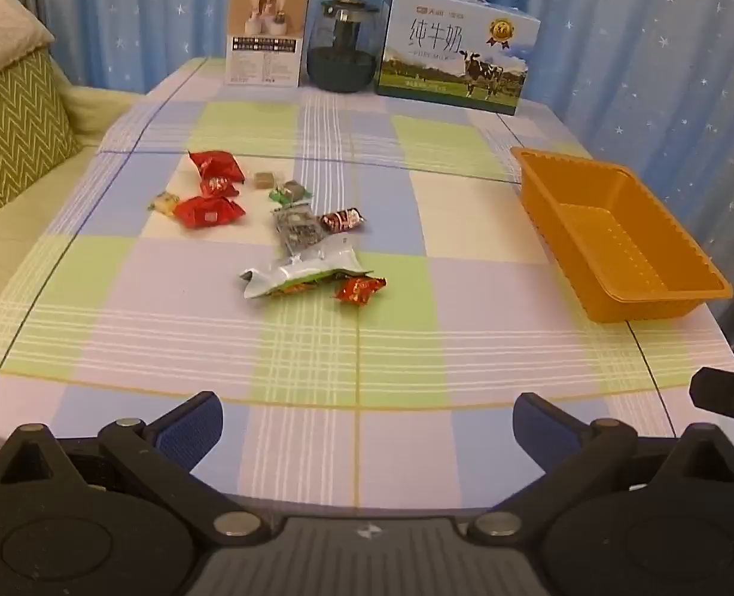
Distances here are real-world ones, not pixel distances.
How far would I have to move to get from the spot at [318, 76] to the spot at [49, 18] in a straight line? Answer: 112.4 centimetres
The spot at [318, 76] is how far from the camera? Answer: 71.5 centimetres
What's the z-distance of the spot at [594, 382] from the camera? Answer: 36.4 centimetres
Which has the lower depth value, the spot at [43, 571] or the spot at [727, 85]? Answer: the spot at [43, 571]
Depth estimate for the spot at [459, 156], please. Answer: 62.0 centimetres
Tell me which of the spot at [49, 18] and the spot at [709, 347] sits nearer to the lens. Answer: the spot at [709, 347]
